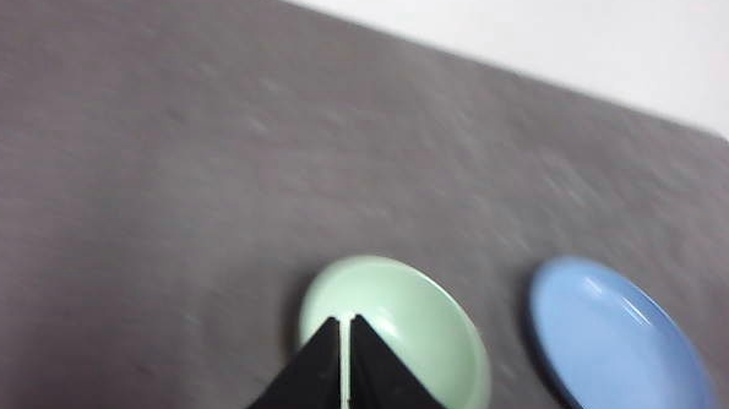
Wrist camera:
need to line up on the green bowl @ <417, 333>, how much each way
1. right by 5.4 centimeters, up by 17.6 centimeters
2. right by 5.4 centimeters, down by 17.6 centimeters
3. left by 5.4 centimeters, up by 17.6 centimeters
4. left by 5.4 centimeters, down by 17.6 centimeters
2. right by 5.4 centimeters, down by 17.6 centimeters
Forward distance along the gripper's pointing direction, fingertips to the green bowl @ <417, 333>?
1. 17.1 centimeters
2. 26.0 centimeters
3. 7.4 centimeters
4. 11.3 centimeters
2. 26.0 centimeters
